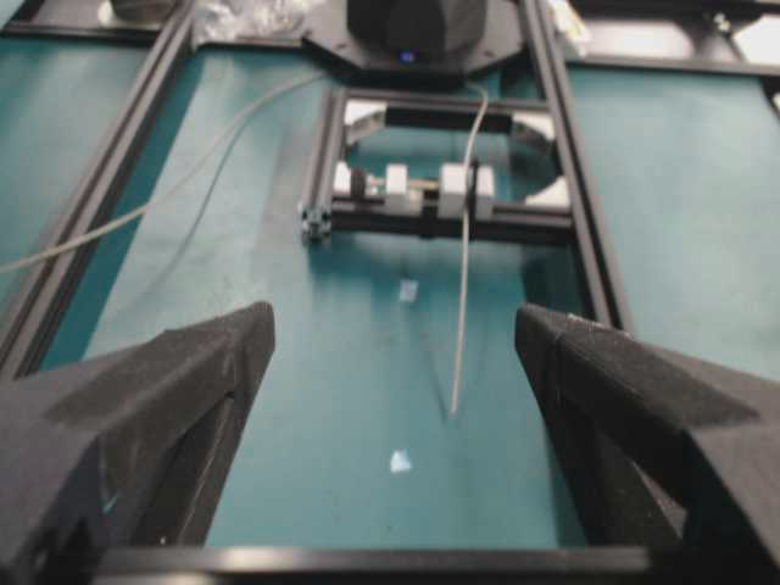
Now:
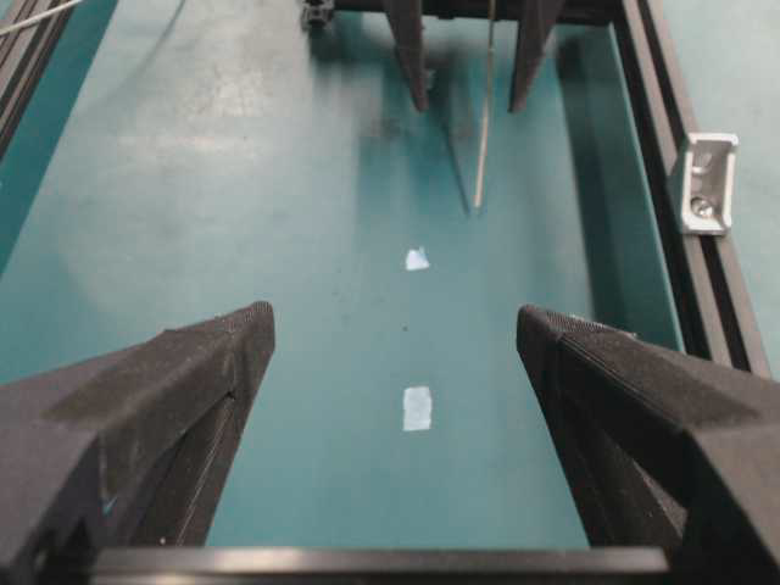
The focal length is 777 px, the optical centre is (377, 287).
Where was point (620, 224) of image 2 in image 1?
hidden
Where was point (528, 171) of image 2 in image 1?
[497, 380]
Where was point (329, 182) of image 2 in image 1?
[324, 388]
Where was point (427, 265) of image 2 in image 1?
[408, 468]
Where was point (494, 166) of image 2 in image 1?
[468, 375]
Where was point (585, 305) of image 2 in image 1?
[547, 508]
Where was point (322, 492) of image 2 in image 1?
out of view
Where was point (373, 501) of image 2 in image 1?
out of view
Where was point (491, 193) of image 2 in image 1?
[465, 400]
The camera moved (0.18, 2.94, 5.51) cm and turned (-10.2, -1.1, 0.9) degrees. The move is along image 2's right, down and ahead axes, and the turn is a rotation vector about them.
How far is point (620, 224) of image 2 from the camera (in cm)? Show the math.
In image 1: hidden, so can't triangulate
Depth by eye ≈ 34.8 cm
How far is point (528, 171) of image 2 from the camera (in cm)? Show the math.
In image 1: (497, 380)
Lens distortion: small
Corrected for the turn = (497, 380) rotated by (10.2, 1.1, -0.9) degrees = (512, 239)
Disparity in y = 239 - 171 = 68 px
Pixels from centre = 239 - 287 = -48 px
Depth = (focal length · move down - pixels from centre · move ahead) / disparity = (777 · 2.94 - (-48) · 5.51) / 68 = (2284.38 - (-264.48)) / 68 = 2548.86 / 68 = 37.5 cm
